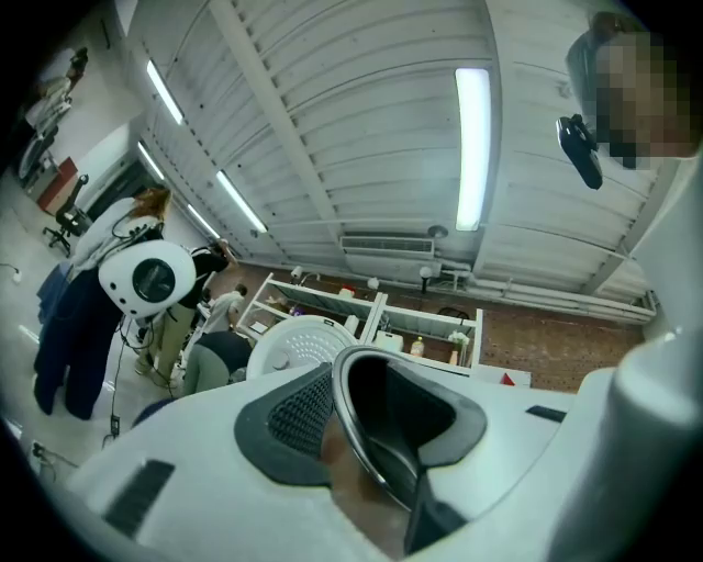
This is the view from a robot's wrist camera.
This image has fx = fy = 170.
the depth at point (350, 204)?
201.8 cm

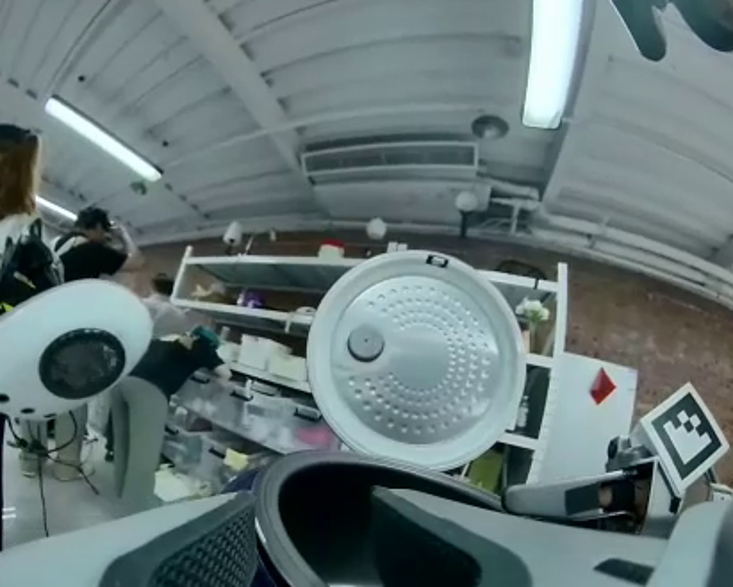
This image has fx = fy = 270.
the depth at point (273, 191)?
279.7 cm

